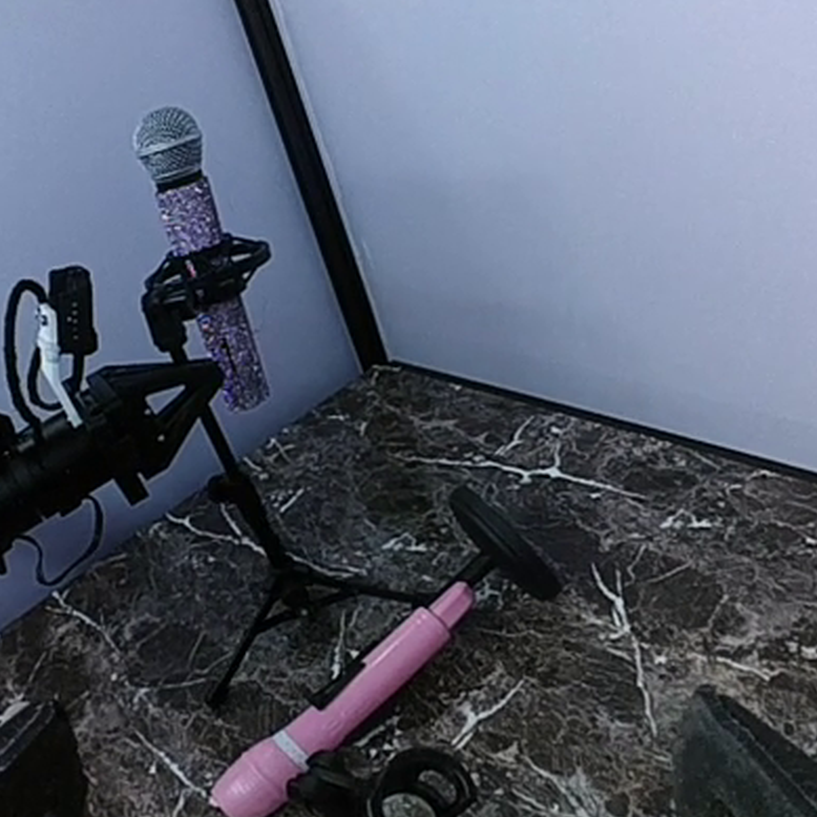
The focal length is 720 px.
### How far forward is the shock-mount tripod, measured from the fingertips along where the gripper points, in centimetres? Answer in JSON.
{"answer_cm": 41.5}

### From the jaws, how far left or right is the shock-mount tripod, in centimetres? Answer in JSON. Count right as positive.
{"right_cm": -13.2}

